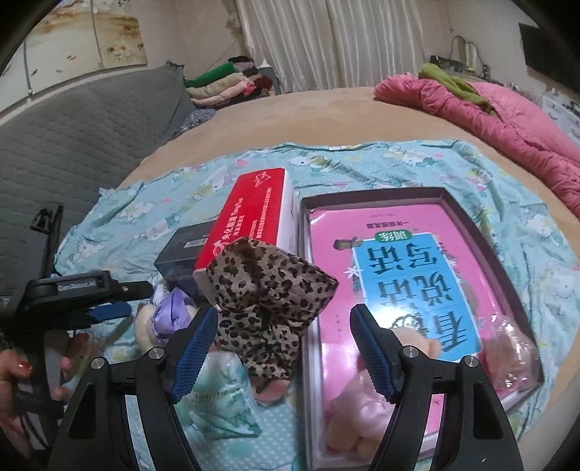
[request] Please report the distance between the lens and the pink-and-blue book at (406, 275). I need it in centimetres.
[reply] ~21.4 cm.
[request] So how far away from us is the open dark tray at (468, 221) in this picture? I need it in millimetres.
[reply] ~219 mm.
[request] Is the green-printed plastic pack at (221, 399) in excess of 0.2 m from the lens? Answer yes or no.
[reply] No.
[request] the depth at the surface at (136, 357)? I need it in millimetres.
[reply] ~201 mm.
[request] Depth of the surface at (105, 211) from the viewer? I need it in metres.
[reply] ~0.502 m.
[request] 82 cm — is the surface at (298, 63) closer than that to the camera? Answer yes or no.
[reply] No.
